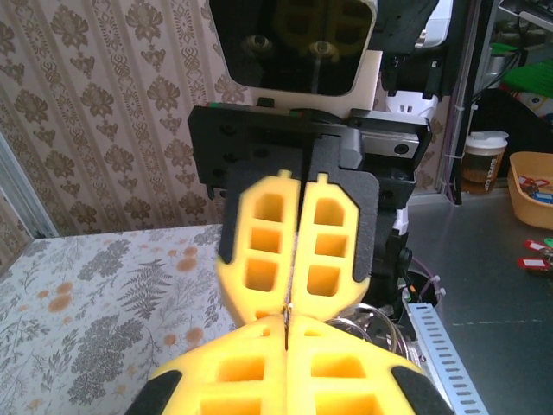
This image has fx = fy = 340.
Operator: What distance is the spot at (350, 367) from the camera at?
a) 0.293 meters
b) 0.072 meters
c) 0.145 meters
Robot: b)
Operator: Looking at this photo, what's the depth of the spot at (346, 87)?
a) 0.387 meters
b) 0.121 meters
c) 0.216 meters
d) 0.067 meters
Robot: b)
Operator: How far into the scene is the cup at (484, 159), counting from the camera?
a) 0.446 meters
b) 0.753 meters
Robot: b)
Operator: Need to know how much deeper the spot at (530, 160) is than the spot at (49, 71).
a) 0.145 meters
b) 0.304 meters
Robot: a)
Operator: Camera-to-orange bin at (531, 185) range?
a) 0.796 meters
b) 0.362 meters
Robot: a)
